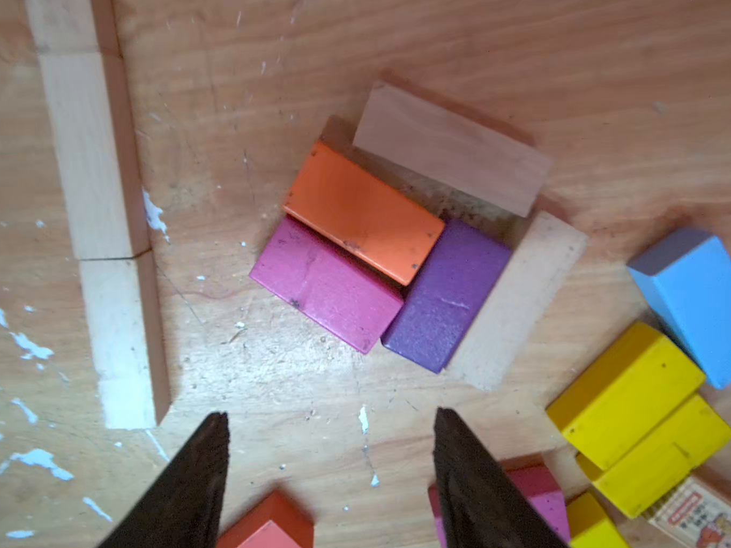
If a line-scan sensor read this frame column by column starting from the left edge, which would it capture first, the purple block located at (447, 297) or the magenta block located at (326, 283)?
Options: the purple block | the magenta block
the magenta block

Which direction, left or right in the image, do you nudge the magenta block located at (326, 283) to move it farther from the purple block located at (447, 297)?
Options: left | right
left

